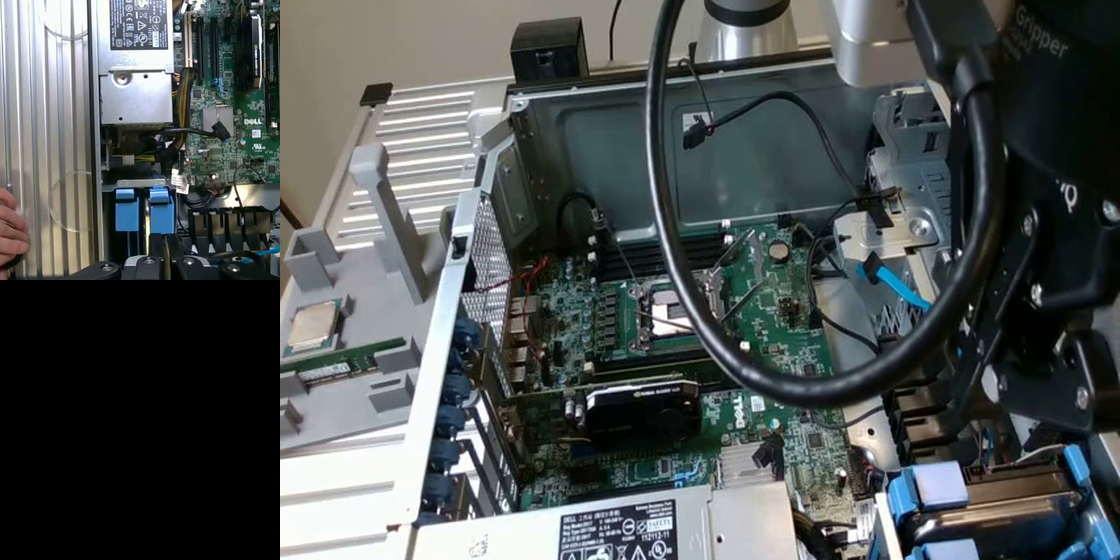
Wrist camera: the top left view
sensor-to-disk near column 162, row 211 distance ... 22.5 centimeters
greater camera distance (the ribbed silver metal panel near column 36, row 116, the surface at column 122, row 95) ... The ribbed silver metal panel near column 36, row 116
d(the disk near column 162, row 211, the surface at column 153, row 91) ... 10.7 centimeters
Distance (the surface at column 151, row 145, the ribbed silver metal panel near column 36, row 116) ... 18.2 centimeters
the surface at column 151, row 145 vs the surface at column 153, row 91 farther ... The surface at column 151, row 145
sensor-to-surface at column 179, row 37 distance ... 36.6 centimeters
